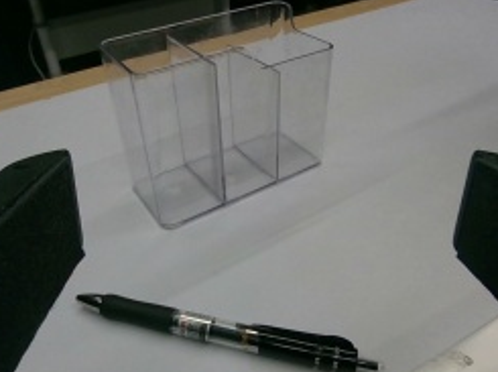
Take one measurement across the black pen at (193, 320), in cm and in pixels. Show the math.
Real size ≈ 14.5 cm
Opposite edges: (86, 295), (379, 365)
Apparent size = sqrt((379 - 86)^2 + (365 - 295)^2) = 301 px
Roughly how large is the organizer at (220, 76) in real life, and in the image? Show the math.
Real size ≈ 13.1 cm
Opposite edges: (123, 137), (327, 90)
Apparent size = sqrt((327 - 123)^2 + (137 - 90)^2) = 209 px
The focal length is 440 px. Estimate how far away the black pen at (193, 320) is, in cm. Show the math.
Distance = focal length * real size / apparent size = 440 * 14.5 / 301 = 21.2 cm
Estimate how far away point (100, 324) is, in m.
0.224
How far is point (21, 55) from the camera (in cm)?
174.0
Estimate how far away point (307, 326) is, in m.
0.216
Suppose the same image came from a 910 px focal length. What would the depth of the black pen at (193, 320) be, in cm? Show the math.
Distance = focal length * real size / apparent size = 910 * 14.5 / 301 = 43.8 cm
